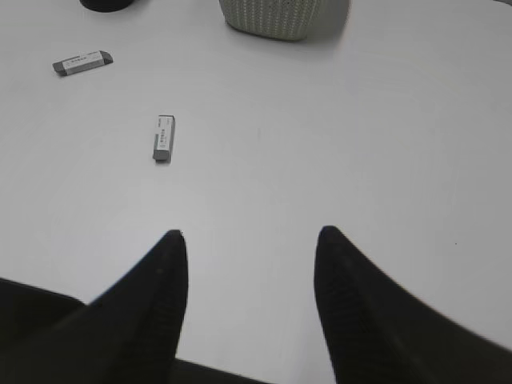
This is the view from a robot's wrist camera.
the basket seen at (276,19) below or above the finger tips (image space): above
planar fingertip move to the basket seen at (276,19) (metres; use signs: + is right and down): [0.035, -0.050]
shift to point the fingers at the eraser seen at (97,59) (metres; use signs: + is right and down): [-0.173, -0.008]
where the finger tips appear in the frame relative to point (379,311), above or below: above
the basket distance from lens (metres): 0.474
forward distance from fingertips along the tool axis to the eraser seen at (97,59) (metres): 0.376
